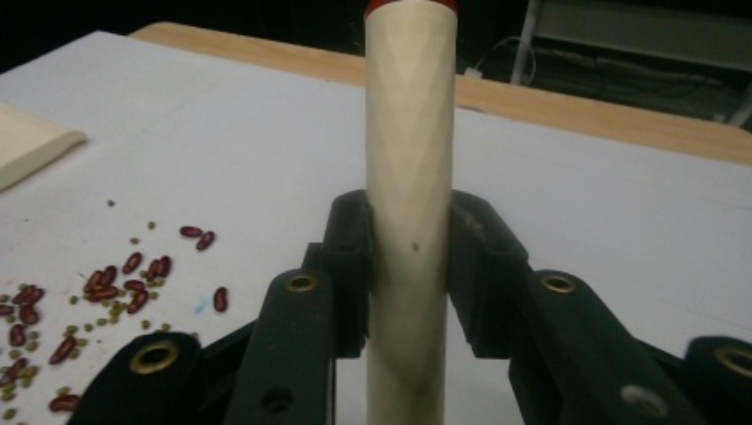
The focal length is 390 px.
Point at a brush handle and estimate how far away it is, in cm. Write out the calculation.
Pixel: (408, 177)
Opposite edges: (373, 212), (447, 212)
Size in the image = 447 − 373 = 74 px
True size ≈ 1.8 cm
Distance = focal length × true size / size in the image = 390 × 1.8 / 74 = 9.5 cm
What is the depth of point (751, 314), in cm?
21.7
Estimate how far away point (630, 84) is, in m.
1.685
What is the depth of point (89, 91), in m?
0.435
